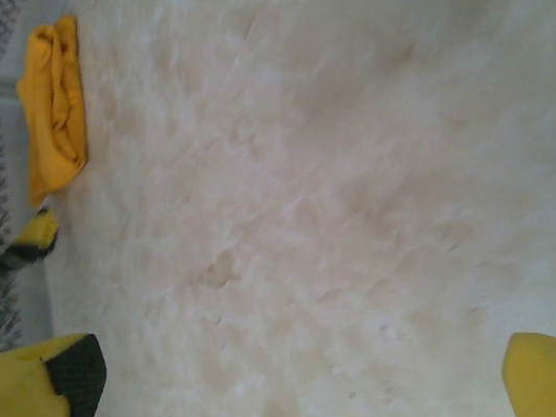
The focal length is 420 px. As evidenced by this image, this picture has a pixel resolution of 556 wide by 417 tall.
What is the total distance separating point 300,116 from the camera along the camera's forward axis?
0.272 m

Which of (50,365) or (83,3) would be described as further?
(83,3)

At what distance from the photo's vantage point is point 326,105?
0.837 feet

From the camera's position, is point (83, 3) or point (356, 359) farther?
point (83, 3)

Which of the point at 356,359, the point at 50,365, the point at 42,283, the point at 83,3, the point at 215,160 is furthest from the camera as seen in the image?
the point at 42,283

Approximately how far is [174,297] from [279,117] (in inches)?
8.44

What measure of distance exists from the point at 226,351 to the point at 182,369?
8.1 centimetres

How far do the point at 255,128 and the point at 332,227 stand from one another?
0.327 ft

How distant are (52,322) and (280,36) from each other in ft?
2.265

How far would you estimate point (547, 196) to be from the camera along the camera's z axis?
0.169 metres

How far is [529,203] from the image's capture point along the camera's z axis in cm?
17.4

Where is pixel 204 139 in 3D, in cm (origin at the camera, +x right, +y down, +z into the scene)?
(-6.2, -5.9, 35.5)

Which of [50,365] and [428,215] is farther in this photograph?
[428,215]

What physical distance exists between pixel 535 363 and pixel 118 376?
52.6 centimetres

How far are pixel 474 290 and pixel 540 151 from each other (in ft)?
0.232

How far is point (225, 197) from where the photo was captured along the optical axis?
0.336m

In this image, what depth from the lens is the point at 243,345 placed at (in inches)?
12.93

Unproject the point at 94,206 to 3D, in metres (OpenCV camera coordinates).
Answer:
(-0.238, -0.002, 0.550)

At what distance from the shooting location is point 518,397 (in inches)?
3.42

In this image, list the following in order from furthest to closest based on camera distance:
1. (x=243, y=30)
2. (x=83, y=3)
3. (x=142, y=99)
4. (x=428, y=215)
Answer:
(x=83, y=3) → (x=142, y=99) → (x=243, y=30) → (x=428, y=215)

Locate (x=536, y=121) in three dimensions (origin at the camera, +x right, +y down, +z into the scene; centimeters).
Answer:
(11.1, -3.7, 17.0)

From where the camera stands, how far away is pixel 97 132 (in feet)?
1.740

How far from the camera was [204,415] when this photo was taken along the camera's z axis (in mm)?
374
